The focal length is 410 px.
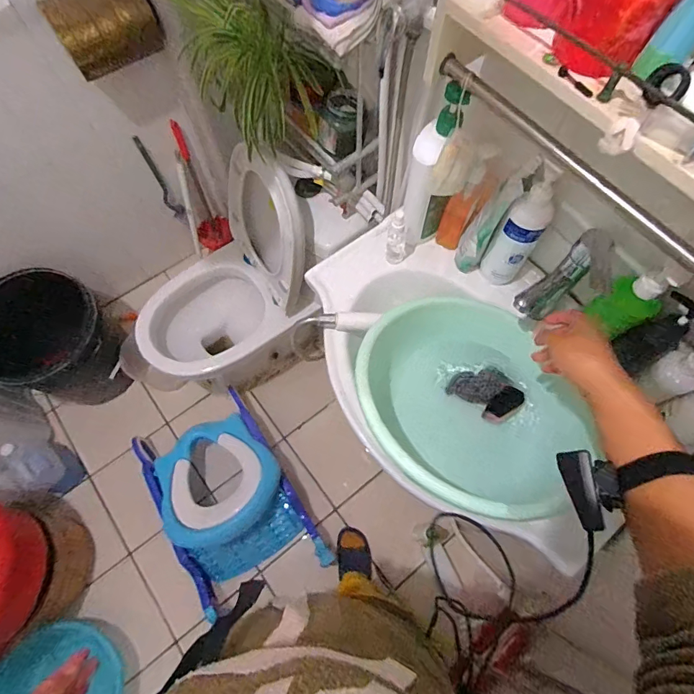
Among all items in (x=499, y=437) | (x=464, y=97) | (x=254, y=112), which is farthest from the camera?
(x=254, y=112)

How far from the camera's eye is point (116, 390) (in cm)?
152.1

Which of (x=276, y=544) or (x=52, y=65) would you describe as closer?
(x=52, y=65)

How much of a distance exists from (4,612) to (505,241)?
1443mm

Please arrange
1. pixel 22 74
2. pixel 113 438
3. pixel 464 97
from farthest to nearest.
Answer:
pixel 113 438 → pixel 22 74 → pixel 464 97

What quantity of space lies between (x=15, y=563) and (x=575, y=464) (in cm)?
132.6

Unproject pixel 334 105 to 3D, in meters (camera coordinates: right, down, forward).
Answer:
(-0.025, -0.498, 0.850)

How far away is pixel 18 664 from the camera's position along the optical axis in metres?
1.12

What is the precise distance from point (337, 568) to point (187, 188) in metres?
1.39

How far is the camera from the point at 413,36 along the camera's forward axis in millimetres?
628

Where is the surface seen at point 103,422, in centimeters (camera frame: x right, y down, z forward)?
(-89.2, 27.7, 151.6)

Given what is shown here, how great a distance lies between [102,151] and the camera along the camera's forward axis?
1.28 metres

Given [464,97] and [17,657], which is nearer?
[464,97]

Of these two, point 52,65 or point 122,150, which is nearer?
point 52,65

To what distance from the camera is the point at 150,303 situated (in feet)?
4.04

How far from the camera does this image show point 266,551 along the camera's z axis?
1.34 metres

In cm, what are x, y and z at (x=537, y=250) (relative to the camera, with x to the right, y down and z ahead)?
(30.1, -15.3, 65.4)

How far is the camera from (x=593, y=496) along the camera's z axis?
1.219 ft

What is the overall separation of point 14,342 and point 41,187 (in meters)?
0.50

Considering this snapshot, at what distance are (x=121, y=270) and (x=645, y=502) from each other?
1.73 meters

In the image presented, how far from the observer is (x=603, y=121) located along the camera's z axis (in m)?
0.38

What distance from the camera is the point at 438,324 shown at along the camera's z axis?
0.73 metres

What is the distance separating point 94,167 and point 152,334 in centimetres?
57.0
